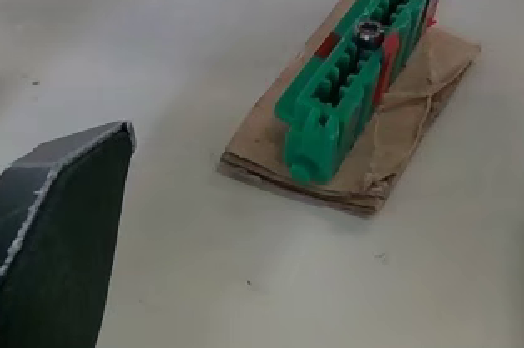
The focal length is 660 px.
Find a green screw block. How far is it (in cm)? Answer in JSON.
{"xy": [326, 105], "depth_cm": 9.9}
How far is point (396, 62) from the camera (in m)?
0.12
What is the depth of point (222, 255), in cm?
9.6
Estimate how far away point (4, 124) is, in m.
0.11
